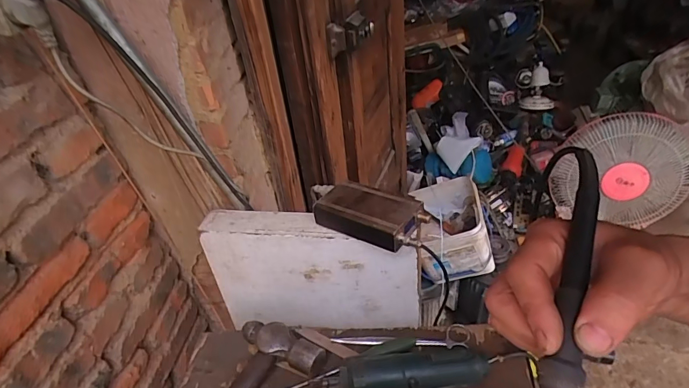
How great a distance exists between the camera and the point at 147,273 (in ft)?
2.583

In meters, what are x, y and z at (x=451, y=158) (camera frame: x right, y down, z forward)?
(0.454, -0.151, 1.733)

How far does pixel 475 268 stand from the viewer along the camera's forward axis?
3.728 feet

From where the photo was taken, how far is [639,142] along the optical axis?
1233 mm

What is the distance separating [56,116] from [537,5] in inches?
94.08

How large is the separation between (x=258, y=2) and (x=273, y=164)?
1.192 feet

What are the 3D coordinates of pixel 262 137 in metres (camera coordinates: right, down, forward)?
(-0.179, -0.123, 0.888)

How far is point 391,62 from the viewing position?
4.109ft

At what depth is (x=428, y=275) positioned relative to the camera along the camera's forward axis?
1.164 metres

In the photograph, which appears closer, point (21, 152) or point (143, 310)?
point (21, 152)

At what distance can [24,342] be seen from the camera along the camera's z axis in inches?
21.49

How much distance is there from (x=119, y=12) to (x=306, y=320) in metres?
0.573

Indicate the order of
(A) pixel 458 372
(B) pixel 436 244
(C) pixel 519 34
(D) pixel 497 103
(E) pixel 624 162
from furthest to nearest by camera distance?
(C) pixel 519 34 > (D) pixel 497 103 > (E) pixel 624 162 > (B) pixel 436 244 > (A) pixel 458 372

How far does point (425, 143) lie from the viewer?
6.214 ft

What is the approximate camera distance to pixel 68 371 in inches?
23.86

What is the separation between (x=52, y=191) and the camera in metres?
0.590

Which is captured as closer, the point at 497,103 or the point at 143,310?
the point at 143,310

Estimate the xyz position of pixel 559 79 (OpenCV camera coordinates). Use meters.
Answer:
(1.190, -0.632, 2.266)

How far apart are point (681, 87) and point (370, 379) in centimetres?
178.6

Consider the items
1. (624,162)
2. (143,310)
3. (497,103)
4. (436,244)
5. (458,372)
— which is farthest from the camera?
(497,103)

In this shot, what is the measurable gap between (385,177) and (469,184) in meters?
0.291

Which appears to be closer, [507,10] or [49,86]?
[49,86]

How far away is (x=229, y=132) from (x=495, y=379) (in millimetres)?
574
